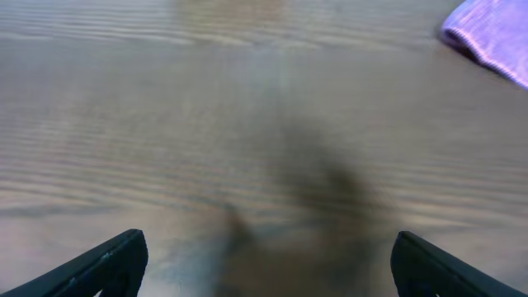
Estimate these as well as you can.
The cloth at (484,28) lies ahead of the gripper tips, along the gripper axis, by 22.1 centimetres.
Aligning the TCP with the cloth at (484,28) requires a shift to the right.
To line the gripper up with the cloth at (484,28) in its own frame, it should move 21.9 centimetres right and 6.4 centimetres up.
